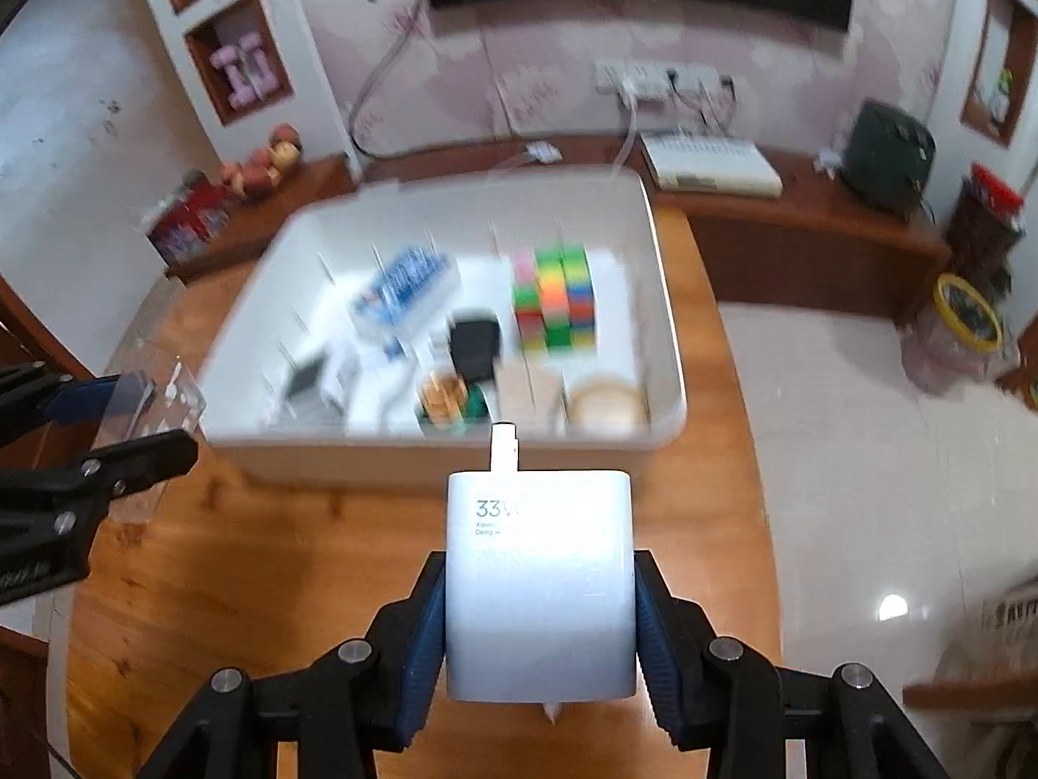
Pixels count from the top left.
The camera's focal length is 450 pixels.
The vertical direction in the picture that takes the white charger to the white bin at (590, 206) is up.
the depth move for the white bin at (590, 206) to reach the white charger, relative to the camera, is closer
